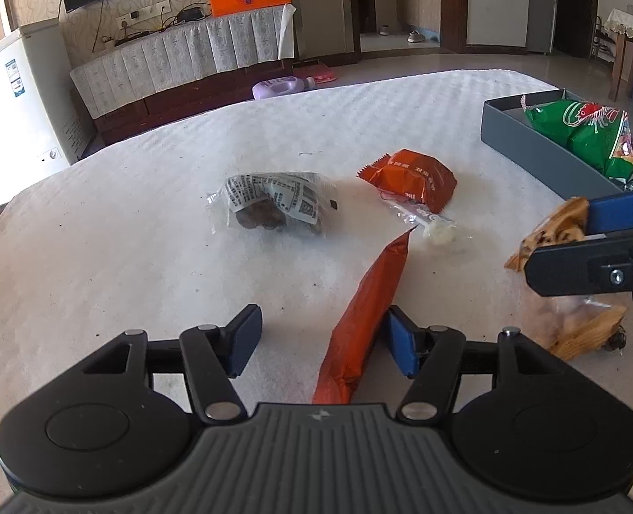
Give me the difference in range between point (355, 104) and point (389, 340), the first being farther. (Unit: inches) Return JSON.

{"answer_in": 8.5}

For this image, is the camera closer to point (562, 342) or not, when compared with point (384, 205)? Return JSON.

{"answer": true}

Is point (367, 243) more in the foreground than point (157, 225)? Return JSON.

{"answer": true}

